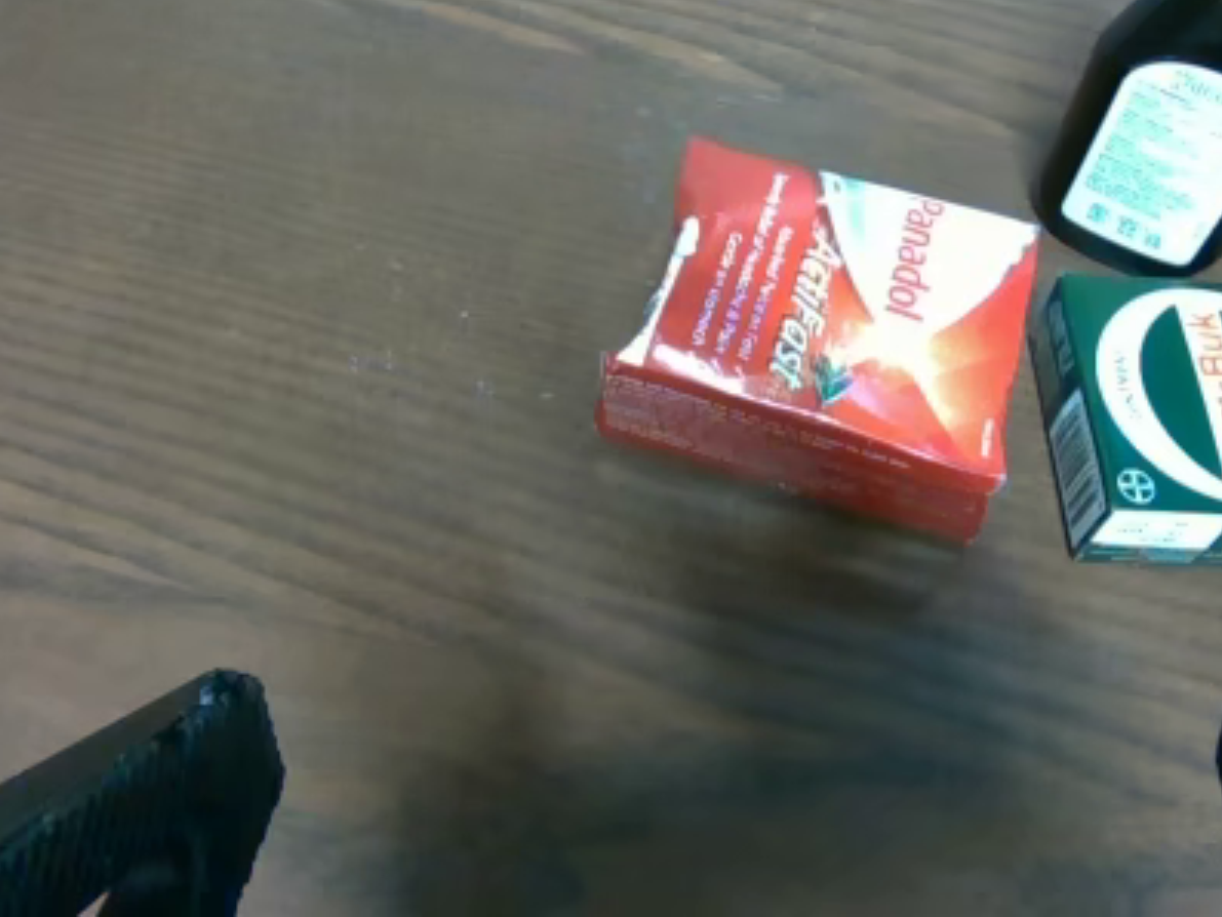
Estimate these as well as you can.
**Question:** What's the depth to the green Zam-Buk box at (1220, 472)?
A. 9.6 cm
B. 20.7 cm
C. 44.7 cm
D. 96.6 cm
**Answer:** B. 20.7 cm

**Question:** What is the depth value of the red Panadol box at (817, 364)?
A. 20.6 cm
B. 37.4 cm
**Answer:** A. 20.6 cm

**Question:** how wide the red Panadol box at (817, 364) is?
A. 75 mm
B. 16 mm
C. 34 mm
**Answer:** A. 75 mm

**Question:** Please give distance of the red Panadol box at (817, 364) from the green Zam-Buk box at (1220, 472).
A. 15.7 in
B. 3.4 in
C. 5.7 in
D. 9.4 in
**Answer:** B. 3.4 in

